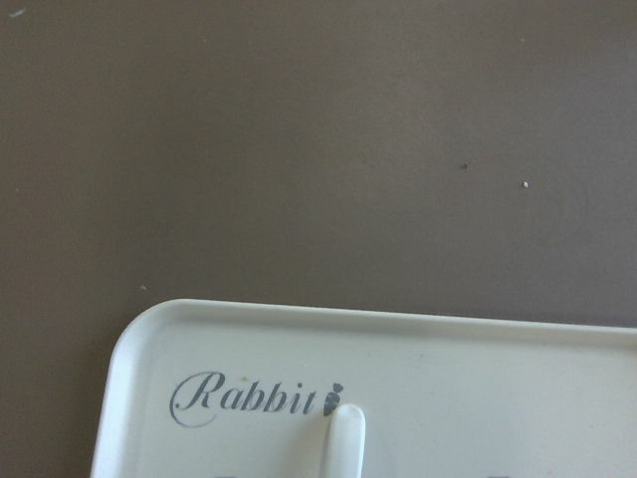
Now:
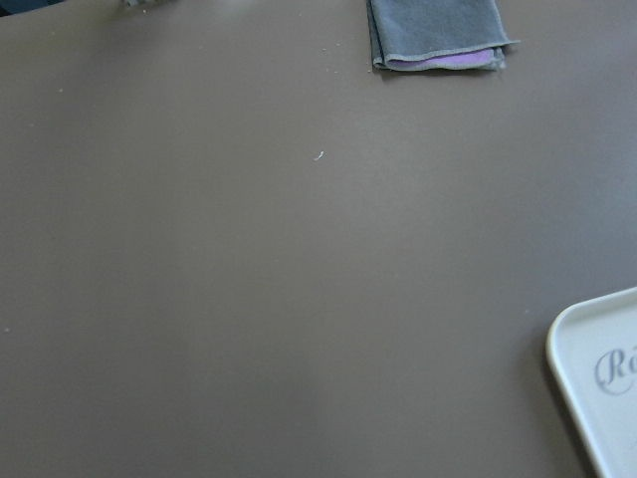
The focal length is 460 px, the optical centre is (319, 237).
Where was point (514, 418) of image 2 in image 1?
[47, 411]
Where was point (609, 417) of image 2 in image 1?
[156, 451]
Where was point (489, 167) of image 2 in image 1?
[211, 92]
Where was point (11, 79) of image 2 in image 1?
out of view
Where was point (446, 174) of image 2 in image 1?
[152, 84]
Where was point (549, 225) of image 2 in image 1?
[240, 190]
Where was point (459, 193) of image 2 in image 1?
[153, 113]
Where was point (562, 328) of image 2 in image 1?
[165, 323]
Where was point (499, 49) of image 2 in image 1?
out of view
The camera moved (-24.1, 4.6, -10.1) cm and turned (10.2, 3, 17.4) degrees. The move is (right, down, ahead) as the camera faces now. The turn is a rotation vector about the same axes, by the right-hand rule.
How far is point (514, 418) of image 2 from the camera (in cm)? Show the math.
Match in image 1: (47, 411)
Lens distortion: small
Without the rotation = (47, 411) rotated by (-10.2, -3, -17.4) degrees = (70, 611)
Disparity in x = 70 - 514 = -444 px
Pixels from centre = 70 - 319 = -249 px
Depth = (focal length · move right - pixels from centre · move ahead) / disparity = (460 · (-24.1) - (-249) · (-10.1)) / (-444) = (-11086 - 2514.9) / (-444) = -13600.9 / (-444) = 30.6 cm
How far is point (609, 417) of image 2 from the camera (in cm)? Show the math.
Match in image 1: (156, 451)
Lens distortion: small
Without the rotation = (156, 451) rotated by (-10.2, -3, -17.4) degrees = (203, 616)
Disparity in x = 203 - 609 = -406 px
Pixels from centre = 203 - 319 = -116 px
Depth = (focal length · move right - pixels from centre · move ahead) / disparity = (460 · (-24.1) - (-116) · (-10.1)) / (-406) = (-11086 - 1171.6) / (-406) = -12257.6 / (-406) = 30.2 cm
